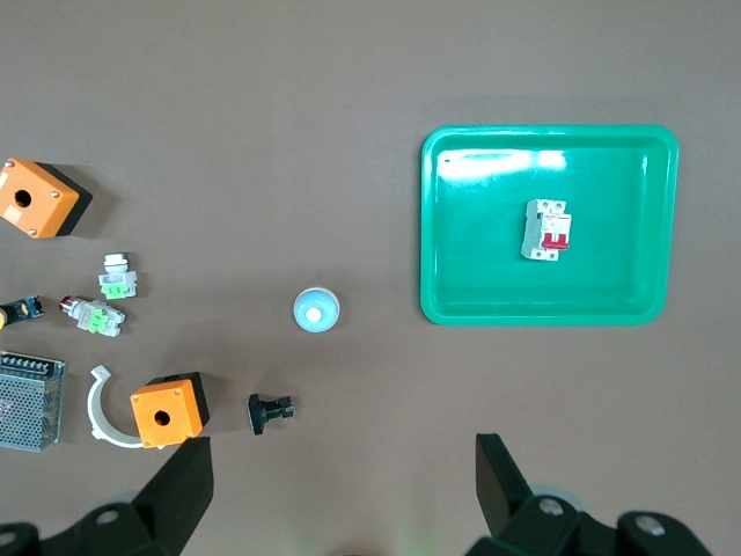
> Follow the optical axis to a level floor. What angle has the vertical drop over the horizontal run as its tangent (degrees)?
~82°.
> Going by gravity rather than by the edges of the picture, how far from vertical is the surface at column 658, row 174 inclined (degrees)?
~25°.
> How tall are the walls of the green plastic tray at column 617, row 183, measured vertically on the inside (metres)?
~0.03 meters.
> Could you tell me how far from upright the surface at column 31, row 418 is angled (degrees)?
~88°.
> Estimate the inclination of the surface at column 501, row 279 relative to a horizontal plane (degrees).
~0°.
